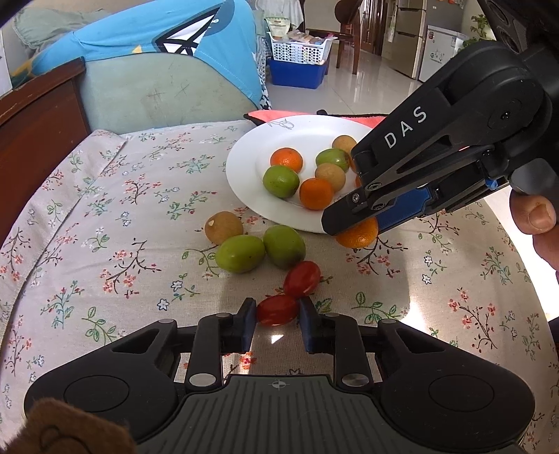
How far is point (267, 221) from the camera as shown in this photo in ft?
0.746

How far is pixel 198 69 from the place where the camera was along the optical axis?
1.084ft

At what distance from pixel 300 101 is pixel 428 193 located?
1486 mm

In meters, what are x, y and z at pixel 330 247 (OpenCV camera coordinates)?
(0.041, 0.004, 0.209)

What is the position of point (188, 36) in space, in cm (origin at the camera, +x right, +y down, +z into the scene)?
(-13.7, -30.9, 28.4)

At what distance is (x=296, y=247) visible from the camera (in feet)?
0.604

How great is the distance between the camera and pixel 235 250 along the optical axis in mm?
180

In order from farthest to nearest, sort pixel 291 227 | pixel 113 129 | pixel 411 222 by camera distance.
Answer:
pixel 113 129
pixel 411 222
pixel 291 227

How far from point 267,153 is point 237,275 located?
0.162 metres

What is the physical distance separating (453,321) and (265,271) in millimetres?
153

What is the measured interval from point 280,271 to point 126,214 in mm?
174

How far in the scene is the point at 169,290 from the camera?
181mm

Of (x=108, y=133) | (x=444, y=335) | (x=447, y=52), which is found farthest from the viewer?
(x=447, y=52)

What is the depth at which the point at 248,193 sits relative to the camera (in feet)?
0.787

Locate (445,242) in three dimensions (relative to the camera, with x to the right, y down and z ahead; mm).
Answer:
(159, 1, 216)

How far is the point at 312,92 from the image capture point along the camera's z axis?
5.028ft

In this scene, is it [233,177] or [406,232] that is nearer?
[406,232]

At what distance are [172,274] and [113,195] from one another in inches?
6.30

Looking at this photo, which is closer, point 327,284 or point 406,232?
point 327,284

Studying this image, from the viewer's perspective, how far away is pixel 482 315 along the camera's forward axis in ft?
0.540

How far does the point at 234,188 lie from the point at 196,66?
0.829 feet

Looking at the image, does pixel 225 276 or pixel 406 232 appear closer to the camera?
pixel 225 276

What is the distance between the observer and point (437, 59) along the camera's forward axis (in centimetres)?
183.5
